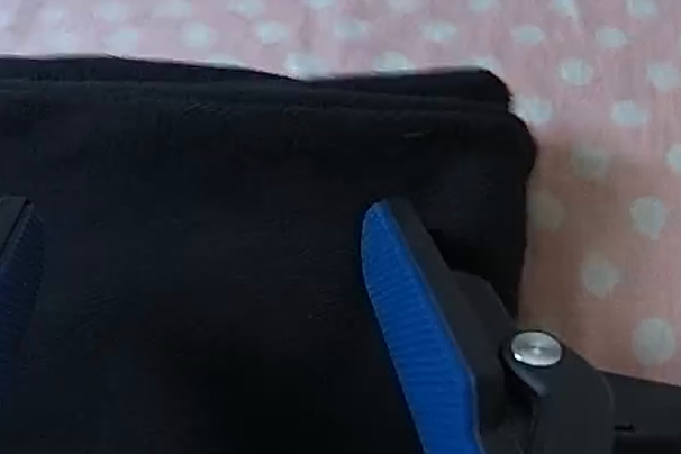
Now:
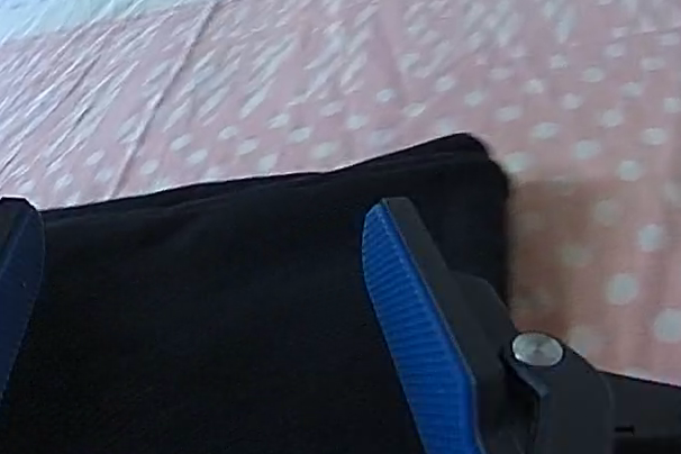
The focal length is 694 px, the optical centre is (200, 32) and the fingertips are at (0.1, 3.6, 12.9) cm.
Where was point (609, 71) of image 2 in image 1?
[662, 7]
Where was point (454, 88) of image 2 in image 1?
out of view
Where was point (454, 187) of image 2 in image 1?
[467, 149]
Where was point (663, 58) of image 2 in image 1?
out of view
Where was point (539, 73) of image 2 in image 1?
out of view
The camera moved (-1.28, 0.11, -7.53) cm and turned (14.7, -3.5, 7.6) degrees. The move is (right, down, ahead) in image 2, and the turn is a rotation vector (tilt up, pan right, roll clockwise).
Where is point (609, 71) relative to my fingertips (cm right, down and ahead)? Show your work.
Same point in image 1: (662, 7)
Lens distortion: significant, but it mostly cancels in the depth
Without the rotation = (662, 7) rotated by (-14.7, 3.5, -7.6) degrees = (737, 122)
Disparity in x = 737 - 609 = 128 px
Pixels from centre = 737 - 200 = 537 px
Depth = (focal length * move right - pixels from centre * move ahead) / disparity = (694 * (-1.28) - 537 * (-7.53)) / 128 = (-888.32 - (-4043.61)) / 128 = 3155.29 / 128 = 24.7 cm
Right of the camera ~ 16.7 cm
Down from the camera ~ 1.6 cm
From the fingertips = (right, down, depth) - fingertips = (16.7, 1.6, 24.7) - (0.1, 3.6, 12.9) = (16.6, -2.0, 11.8) cm
Between the fingers? no
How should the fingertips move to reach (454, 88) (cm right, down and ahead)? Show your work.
Same point in image 1: out of view, so can't triangulate
Depth ~ 27.7 cm
Right of the camera ~ 10.7 cm
Down from the camera ~ 2.3 cm
From the fingertips = (right, down, depth) - fingertips = (10.7, 2.3, 27.7) - (0.1, 3.6, 12.9) = (10.6, -1.3, 14.8) cm
Between the fingers? no
